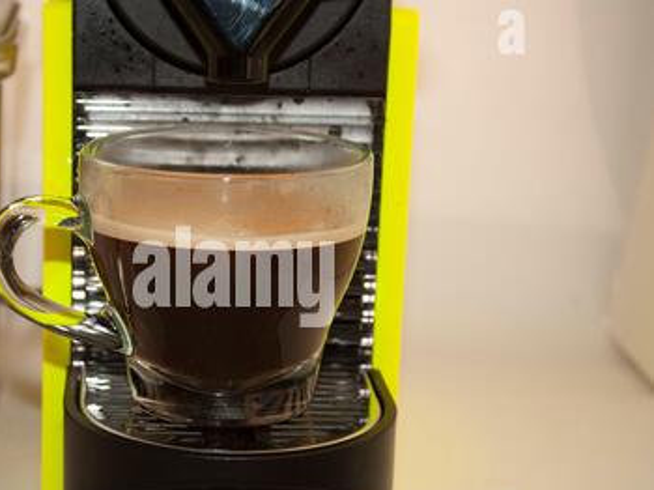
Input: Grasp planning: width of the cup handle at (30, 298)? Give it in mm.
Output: 29 millimeters.
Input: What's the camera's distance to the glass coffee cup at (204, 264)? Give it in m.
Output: 0.529 meters.
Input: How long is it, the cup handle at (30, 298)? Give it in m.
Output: 0.048 meters.
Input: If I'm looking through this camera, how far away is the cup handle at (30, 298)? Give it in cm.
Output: 56.2 centimeters.
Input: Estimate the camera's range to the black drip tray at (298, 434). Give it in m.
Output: 0.557 meters.
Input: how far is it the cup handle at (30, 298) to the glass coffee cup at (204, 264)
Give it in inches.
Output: 2.3 inches.
